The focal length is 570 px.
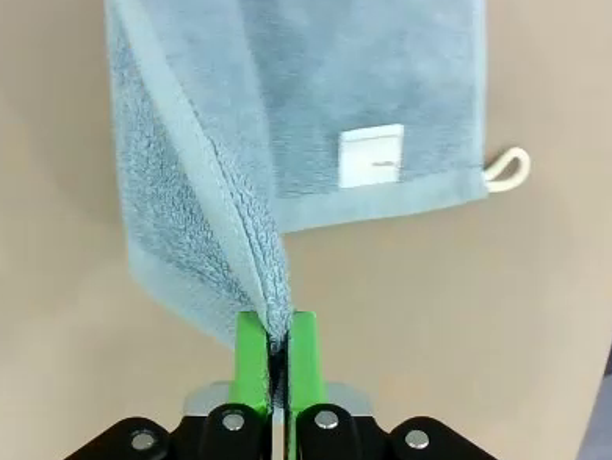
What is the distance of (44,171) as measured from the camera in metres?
0.247

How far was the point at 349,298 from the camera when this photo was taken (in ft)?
1.026

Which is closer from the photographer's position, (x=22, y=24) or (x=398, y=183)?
(x=22, y=24)

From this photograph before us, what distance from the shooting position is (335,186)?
0.286 m

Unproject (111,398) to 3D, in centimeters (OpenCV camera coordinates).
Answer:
(-10.8, 9.6, 29.8)

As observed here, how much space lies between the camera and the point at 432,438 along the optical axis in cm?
10.1

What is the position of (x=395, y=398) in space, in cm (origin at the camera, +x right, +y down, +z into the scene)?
(5.8, 10.7, 34.9)

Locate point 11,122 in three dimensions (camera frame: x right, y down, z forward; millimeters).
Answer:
(-136, -49, 235)

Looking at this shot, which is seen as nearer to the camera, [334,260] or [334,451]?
[334,451]

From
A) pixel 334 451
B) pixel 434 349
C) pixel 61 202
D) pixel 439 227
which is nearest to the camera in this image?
pixel 334 451

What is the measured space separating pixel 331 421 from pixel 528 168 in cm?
25.5

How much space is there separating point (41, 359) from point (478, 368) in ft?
0.887

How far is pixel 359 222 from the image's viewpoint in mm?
298

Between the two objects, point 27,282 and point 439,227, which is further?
point 439,227

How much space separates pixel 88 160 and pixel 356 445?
201 millimetres

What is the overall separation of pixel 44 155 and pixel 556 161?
28.3 centimetres

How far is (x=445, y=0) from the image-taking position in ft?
0.869

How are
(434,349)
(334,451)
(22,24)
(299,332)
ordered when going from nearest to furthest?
(334,451)
(299,332)
(22,24)
(434,349)

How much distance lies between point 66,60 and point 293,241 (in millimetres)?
144

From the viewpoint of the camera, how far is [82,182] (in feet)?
0.831

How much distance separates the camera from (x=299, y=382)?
0.118 m

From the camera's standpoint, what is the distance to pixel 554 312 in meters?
0.362

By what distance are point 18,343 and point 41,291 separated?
3.6 centimetres
